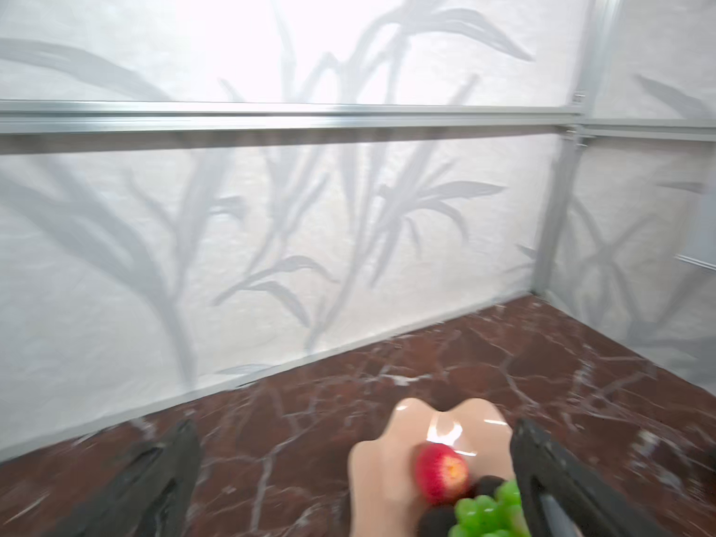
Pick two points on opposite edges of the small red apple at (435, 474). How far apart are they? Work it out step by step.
Real span ≈ 5.5 cm
Opposite edges: (417, 483), (464, 460)
Span in pixels = sqrt((464 - 417)^2 + (483 - 460)^2) = 52 px
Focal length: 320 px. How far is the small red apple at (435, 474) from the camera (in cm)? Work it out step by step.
Depth = focal length * real span / span in pixels = 320 * 5.5 / 52 = 33.8 cm
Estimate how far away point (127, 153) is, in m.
0.390
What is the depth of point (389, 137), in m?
0.535
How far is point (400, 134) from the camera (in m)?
0.542
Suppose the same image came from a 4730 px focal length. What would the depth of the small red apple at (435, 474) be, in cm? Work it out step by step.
Depth = focal length * real span / span in pixels = 4730 * 5.5 / 52 = 500.3 cm
